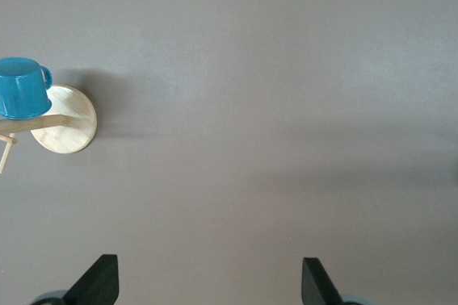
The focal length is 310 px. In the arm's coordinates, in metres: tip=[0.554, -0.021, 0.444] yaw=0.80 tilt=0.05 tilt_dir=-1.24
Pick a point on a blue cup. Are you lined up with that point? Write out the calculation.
Blue cup: at (20, 82)
Where the gripper would land: (230, 157)
Offset right in the image ≈ -0.287 m
Offset up in the image ≈ 0.132 m
Image right, in the arm's axes = (cos(yaw), sin(yaw)) = (cos(0.80), sin(0.80)) = (0.697, 0.717)
Image up, in the arm's axes = (-sin(yaw), cos(yaw)) = (-0.717, 0.697)
Move = offset right × image right + offset up × image up = -0.287 × (0.697, 0.717) + 0.132 × (-0.717, 0.697) = (-0.295, -0.114) m
Goal = tip + move = (0.554, -0.021) + (-0.295, -0.114) = (0.259, -0.135) m
Length of the move = √((-0.295)² + (-0.114)²) = 0.316 m
Lined up (within 0.02 m)? 0.316 ≥ 0.02, so no
